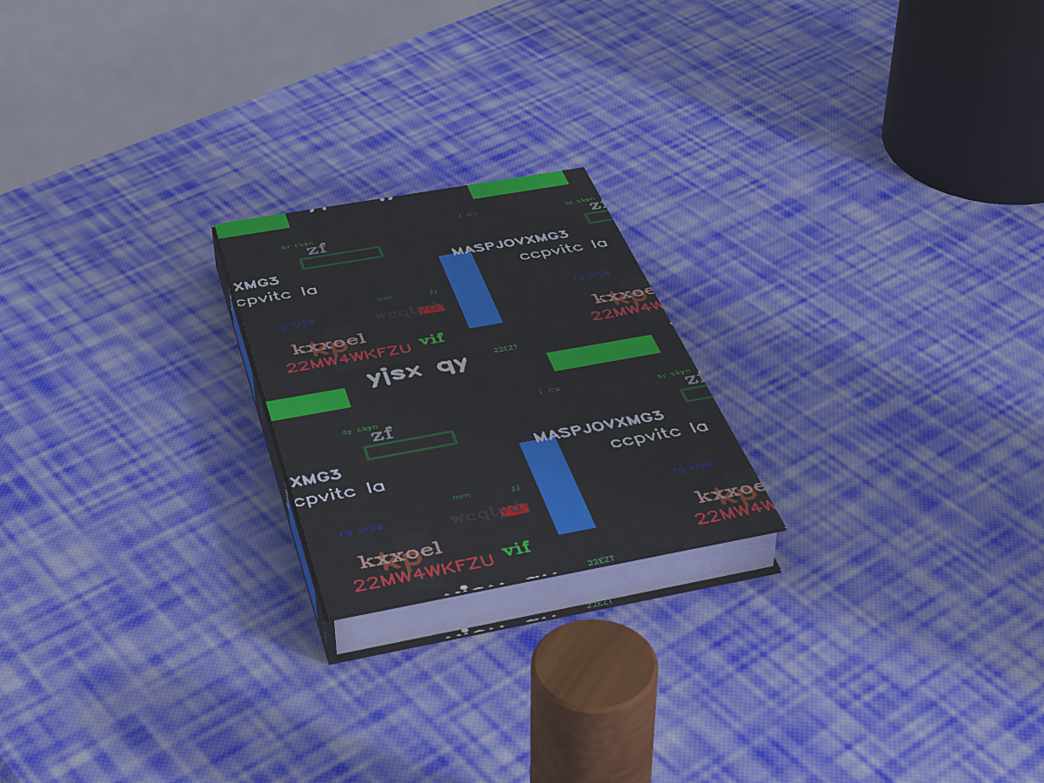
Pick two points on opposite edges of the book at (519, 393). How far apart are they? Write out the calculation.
Real span: about 12.0 cm
Edges: (267, 445), (691, 359)
Apparent span = sqrt((691 - 267)^2 + (445 - 359)^2) = 433 px
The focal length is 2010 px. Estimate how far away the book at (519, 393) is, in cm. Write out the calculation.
Depth = focal length * real span / apparent span = 2010 * 12.0 / 433 = 55.7 cm
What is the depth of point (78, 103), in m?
1.943
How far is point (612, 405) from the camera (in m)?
0.543
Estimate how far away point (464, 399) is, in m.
0.545
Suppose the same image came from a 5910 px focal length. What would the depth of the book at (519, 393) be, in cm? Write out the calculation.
Depth = focal length * real span / apparent span = 5910 * 12.0 / 433 = 163.8 cm
